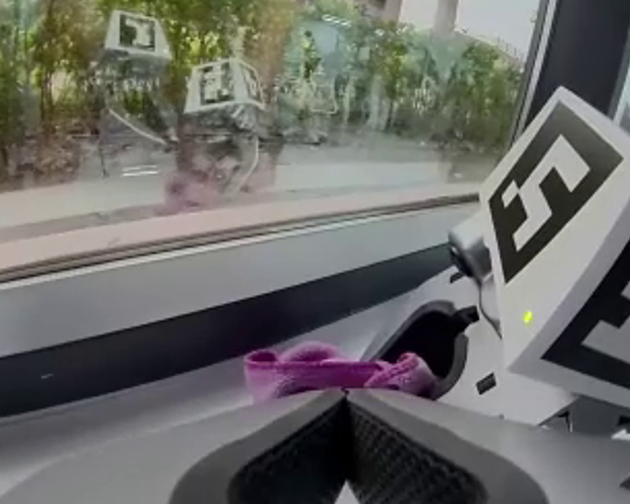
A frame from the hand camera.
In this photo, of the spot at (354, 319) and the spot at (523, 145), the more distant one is the spot at (354, 319).
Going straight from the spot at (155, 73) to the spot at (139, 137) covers 0.047m.
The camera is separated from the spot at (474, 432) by 0.069m.
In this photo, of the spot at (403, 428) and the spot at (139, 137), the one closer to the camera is the spot at (403, 428).
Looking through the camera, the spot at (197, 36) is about 0.193m away.
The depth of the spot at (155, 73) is 0.192m.
